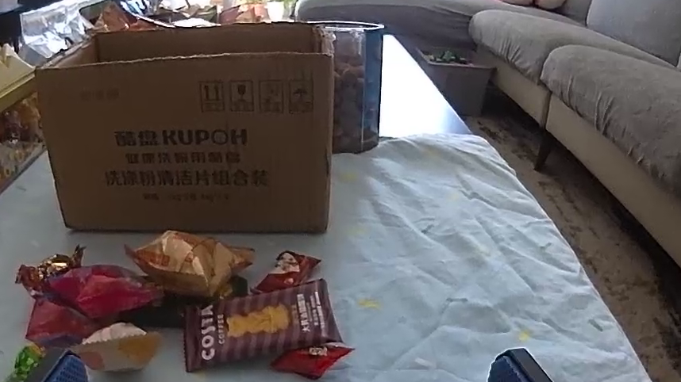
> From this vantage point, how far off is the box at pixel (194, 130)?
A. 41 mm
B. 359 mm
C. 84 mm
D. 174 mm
B.
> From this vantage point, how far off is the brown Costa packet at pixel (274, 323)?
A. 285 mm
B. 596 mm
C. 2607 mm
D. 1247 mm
A.
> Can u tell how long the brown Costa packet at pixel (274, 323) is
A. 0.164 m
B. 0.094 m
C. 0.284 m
B.
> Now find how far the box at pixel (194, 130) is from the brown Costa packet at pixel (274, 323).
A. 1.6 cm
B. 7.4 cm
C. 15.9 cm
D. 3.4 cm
C.
